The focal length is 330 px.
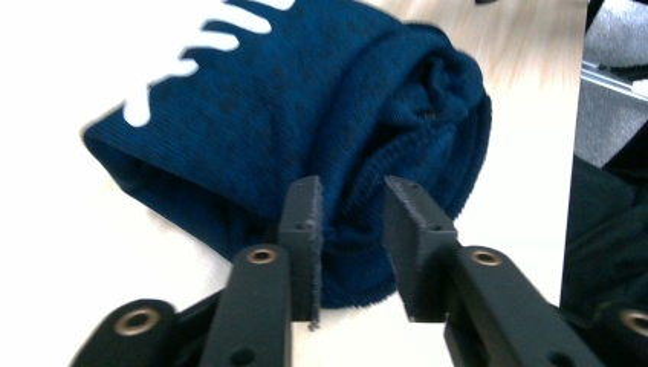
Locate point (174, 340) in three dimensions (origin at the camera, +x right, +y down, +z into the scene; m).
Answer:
(-0.026, 0.027, 0.058)

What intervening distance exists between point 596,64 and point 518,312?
150.3 cm

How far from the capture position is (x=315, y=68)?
0.153m

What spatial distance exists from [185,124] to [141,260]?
8.7 cm

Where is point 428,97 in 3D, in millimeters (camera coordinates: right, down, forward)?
(52, -43, 166)

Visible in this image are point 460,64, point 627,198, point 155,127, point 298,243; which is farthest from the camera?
point 627,198

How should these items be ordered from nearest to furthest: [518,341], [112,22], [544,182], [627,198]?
[518,341]
[544,182]
[112,22]
[627,198]

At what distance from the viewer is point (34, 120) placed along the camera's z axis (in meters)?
0.209

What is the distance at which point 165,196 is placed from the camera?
162 millimetres

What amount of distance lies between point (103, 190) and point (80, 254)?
38 millimetres

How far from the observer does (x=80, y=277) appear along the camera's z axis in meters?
0.173

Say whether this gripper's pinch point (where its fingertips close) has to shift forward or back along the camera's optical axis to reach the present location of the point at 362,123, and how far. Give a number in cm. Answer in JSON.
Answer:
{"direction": "forward", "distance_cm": 2.9}

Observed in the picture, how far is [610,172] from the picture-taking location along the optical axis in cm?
38.1

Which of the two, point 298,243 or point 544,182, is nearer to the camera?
point 298,243

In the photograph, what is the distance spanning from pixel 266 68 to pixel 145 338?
0.125 metres

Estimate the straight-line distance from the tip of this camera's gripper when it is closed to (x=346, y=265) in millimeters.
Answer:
51

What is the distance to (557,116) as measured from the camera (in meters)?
0.236

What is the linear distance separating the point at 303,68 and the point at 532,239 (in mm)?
167

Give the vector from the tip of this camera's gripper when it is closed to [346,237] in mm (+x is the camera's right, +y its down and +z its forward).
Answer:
(0, 16, 32)

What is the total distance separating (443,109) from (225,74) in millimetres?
105

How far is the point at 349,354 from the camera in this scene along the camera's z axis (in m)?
0.167

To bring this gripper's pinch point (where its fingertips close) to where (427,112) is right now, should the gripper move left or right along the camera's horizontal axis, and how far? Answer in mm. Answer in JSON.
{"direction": "right", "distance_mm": 40}

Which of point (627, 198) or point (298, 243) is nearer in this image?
point (298, 243)

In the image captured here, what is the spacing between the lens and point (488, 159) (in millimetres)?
219

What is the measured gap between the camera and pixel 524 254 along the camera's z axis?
7.66 inches

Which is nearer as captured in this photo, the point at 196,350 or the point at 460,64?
the point at 196,350

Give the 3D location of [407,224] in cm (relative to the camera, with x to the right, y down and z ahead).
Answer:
(2.1, 1.0, 8.5)
